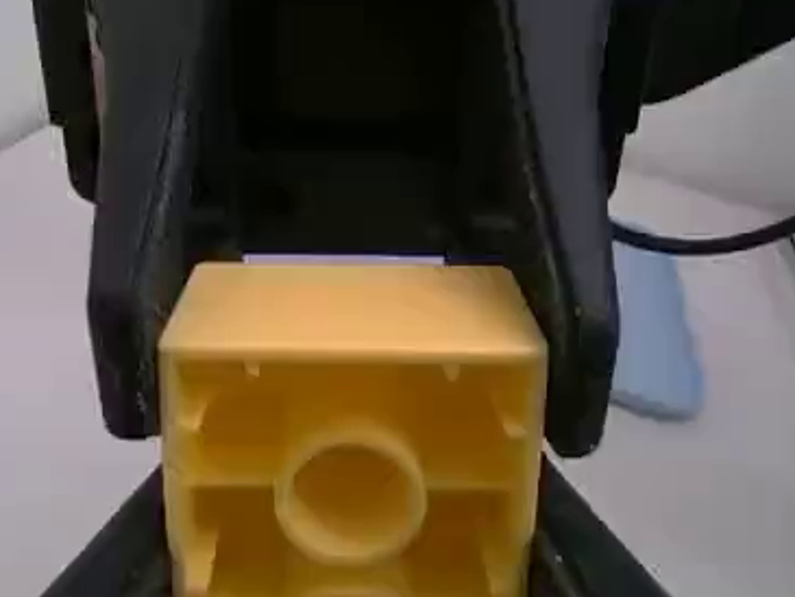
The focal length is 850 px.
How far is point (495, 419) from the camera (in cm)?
7.1
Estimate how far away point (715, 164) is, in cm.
93.4
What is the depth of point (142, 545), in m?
0.071
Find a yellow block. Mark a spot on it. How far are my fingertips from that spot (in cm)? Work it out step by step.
Where the fingertips would meet: at (351, 497), depth ≈ 9.5 cm
Yellow block: at (356, 404), depth ≈ 7.1 cm
Ahead = object depth − fingertip depth = 7.1 − 9.5 = -2.4 cm
Right of the fingertips ≈ 0.0 cm
Down from the fingertips ≈ -1.6 cm
Total distance = √(ahead² + right² + down²) = √((-2.4)² + 0.0² + (-1.6)²) = 2.9 cm
